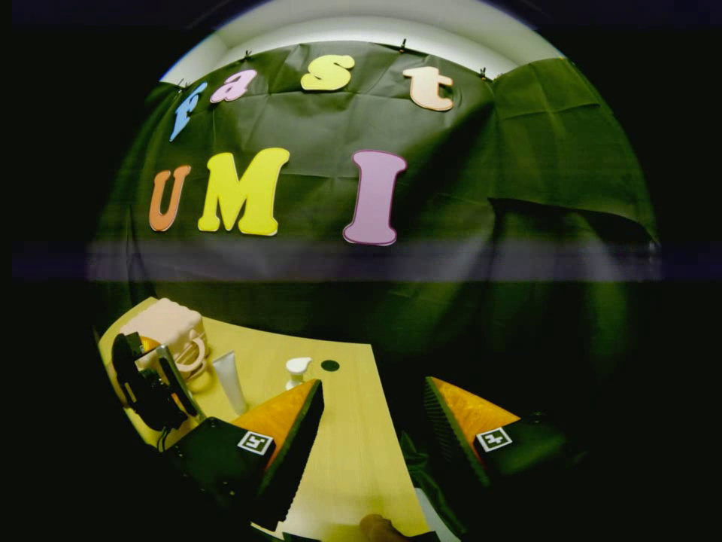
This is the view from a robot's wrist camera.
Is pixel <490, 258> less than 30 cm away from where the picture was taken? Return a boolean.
false
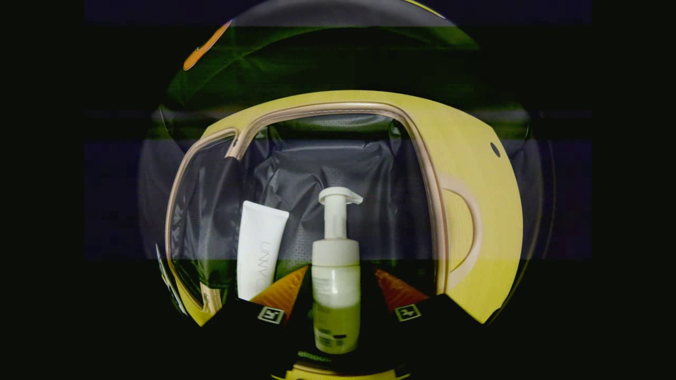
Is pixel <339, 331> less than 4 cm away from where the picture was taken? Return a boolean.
false
